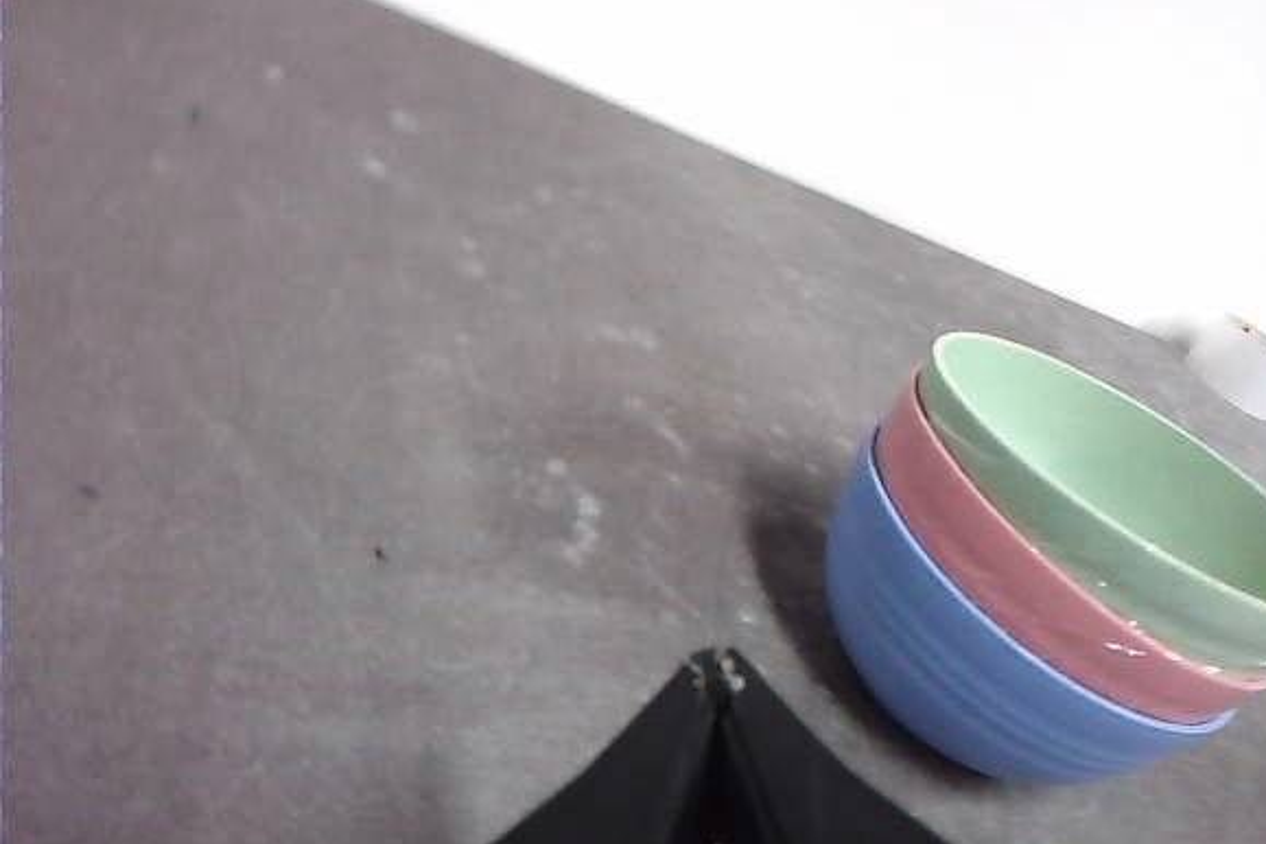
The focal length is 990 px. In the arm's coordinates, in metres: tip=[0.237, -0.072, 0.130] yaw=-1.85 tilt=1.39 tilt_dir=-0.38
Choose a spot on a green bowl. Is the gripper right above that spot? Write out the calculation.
Green bowl: pixel (1127, 493)
Going straight down, the gripper lands: below the image
Gap right in the image ~ 0.199 m
Gap up in the image ~ 0.229 m
Image right, in the arm's axes = (cos(yaw), sin(yaw)) = (cos(-1.85), sin(-1.85)) = (-0.276, -0.961)
Image up, in the arm's axes = (-sin(yaw), cos(yaw)) = (0.961, -0.276)
Move = gap right * image right + gap up * image up = 0.199 * (-0.276, -0.961) + 0.229 * (0.961, -0.276) = (0.165, -0.254) m
Target = tip + move = (0.237, -0.072) + (0.165, -0.254) = (0.402, -0.326) m
Distance to move = sqrt(0.165**2 + (-0.254)**2) = 0.303 m
Lined up (within 0.02 m)? 0.303 >= 0.02, so no
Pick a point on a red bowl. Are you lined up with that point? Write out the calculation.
Red bowl: pixel (1028, 591)
Going straight down, the gripper lands: below the image
Gap right in the image ~ 0.111 m
Gap up in the image ~ 0.114 m
Image right, in the arm's axes = (cos(yaw), sin(yaw)) = (cos(-1.85), sin(-1.85)) = (-0.276, -0.961)
Image up, in the arm's axes = (-sin(yaw), cos(yaw)) = (0.961, -0.276)
Move = gap right * image right + gap up * image up = 0.111 * (-0.276, -0.961) + 0.114 * (0.961, -0.276) = (0.079, -0.138) m
Target = tip + move = (0.237, -0.072) + (0.079, -0.138) = (0.316, -0.210) m
Distance to move = sqrt(0.079**2 + (-0.138)**2) = 0.159 m
Lined up (within 0.02 m)? 0.159 >= 0.02, so no
